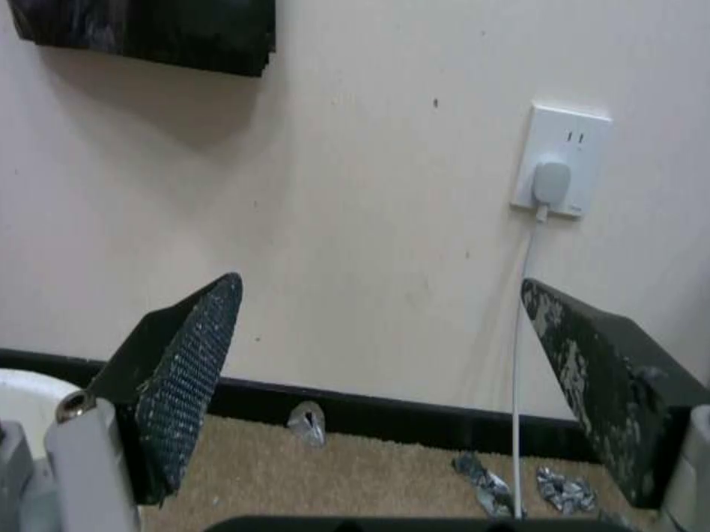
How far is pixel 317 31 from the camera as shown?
37.3cm

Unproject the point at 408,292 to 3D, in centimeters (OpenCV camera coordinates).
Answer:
(7.0, 2.7, 47.5)

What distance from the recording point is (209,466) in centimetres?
49.1

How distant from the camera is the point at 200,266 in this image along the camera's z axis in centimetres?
47.6

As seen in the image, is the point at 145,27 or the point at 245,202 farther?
the point at 245,202

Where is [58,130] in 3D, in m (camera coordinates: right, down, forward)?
(-0.348, -0.119, 0.423)

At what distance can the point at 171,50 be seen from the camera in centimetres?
33.0

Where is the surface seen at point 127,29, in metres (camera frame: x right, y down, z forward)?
(-0.204, -0.159, 0.324)

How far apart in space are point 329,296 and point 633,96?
38.4 cm

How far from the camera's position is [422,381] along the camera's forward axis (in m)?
0.524

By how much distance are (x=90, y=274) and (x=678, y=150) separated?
28.84 inches

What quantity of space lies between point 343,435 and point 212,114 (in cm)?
38.1

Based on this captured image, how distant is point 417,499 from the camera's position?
1.635ft

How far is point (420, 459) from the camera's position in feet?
1.779

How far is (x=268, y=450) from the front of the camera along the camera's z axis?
1.702ft

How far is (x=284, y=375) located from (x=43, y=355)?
1.181ft

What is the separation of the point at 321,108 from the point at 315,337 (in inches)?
9.13

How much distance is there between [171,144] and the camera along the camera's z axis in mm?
422

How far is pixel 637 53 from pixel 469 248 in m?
0.226
